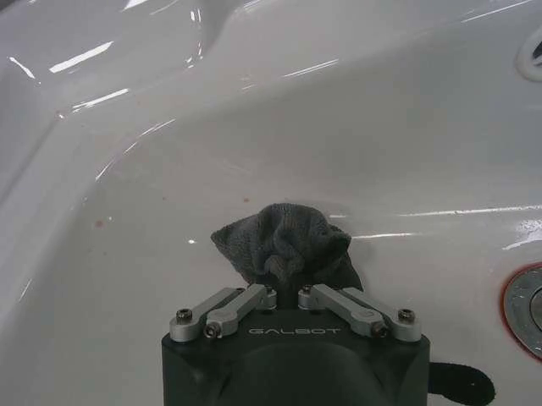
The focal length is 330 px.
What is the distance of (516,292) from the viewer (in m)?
0.216

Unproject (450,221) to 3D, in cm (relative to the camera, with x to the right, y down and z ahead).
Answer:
(13.8, 1.2, 24.6)

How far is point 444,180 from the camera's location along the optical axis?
0.789ft

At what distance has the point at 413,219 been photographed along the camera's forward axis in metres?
0.258

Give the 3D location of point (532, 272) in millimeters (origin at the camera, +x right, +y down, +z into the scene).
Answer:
(174, 44, 216)

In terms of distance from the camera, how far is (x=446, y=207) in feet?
0.812

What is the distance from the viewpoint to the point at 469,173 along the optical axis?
9.13 inches

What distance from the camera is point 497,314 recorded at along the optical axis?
0.216 m

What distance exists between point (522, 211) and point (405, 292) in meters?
0.097

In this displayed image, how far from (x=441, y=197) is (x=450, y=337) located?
0.099 metres

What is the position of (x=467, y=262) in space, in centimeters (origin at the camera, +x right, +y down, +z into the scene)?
(14.4, 4.1, 23.5)

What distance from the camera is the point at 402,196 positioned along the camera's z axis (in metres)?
0.257

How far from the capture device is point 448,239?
0.245 metres

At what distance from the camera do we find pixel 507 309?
21.5 cm
